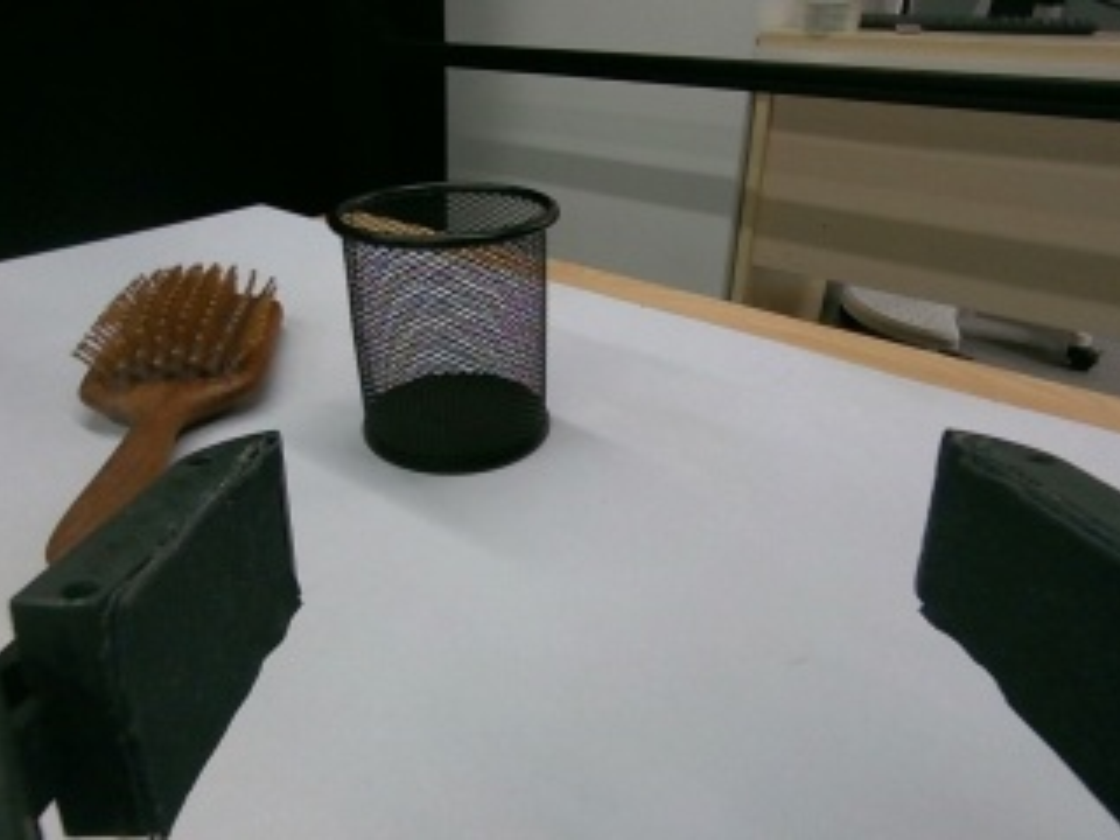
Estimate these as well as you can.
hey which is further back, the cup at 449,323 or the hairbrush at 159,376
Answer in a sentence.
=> The farther one is the hairbrush.
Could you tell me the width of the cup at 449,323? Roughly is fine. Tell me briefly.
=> 8 centimeters, roughly.
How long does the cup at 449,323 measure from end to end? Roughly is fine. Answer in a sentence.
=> It's about 13 centimeters long.
